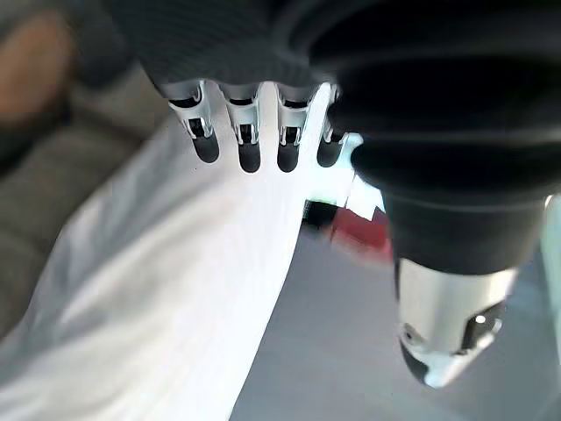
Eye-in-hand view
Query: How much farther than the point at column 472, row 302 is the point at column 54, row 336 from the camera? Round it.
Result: 0.17 meters
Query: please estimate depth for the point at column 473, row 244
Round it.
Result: 0.06 meters
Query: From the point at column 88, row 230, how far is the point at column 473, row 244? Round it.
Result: 0.36 meters
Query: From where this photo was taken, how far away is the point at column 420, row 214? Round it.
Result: 0.06 meters
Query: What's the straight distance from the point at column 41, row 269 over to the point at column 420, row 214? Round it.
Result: 0.39 meters
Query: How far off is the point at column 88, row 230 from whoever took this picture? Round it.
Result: 0.31 meters
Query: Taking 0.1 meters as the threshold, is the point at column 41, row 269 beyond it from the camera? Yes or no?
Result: yes
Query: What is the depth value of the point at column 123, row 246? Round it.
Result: 0.29 meters
